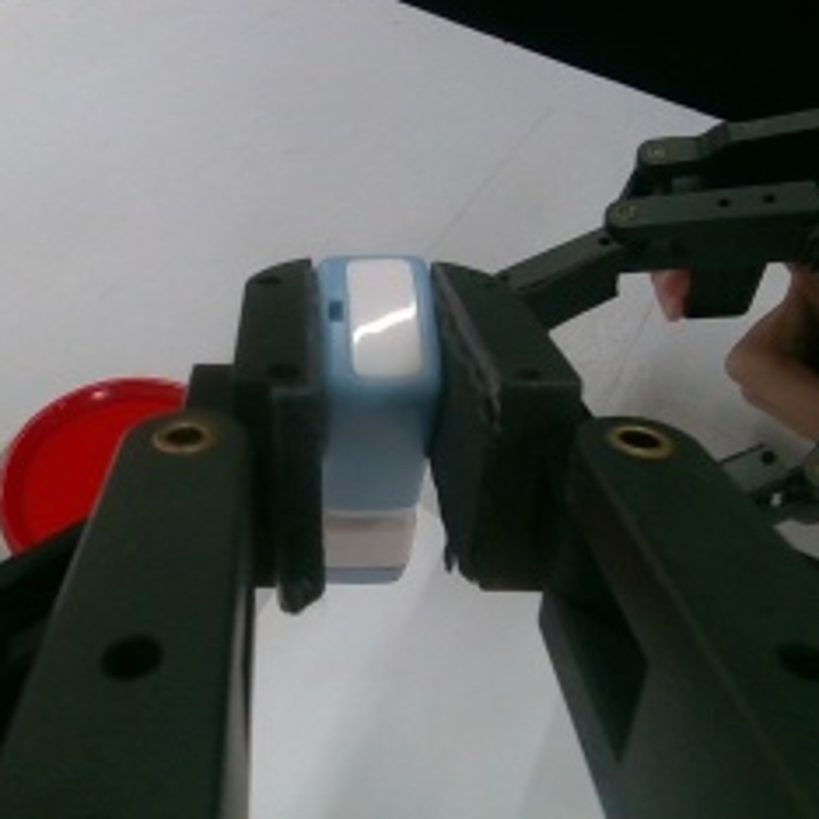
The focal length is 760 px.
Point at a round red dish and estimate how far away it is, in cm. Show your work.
Location: (64, 446)
Opposite edges: (1, 532), (134, 379)
Size in the image = sqrt((134 - 1)**2 + (532 - 379)**2) = 203 px
Physical size ~ 6.1 cm
Depth = focal length * physical size / size in the image = 760 * 6.1 / 203 = 22.8 cm
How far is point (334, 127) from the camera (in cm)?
38.3
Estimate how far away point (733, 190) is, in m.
0.191
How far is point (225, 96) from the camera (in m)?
0.389
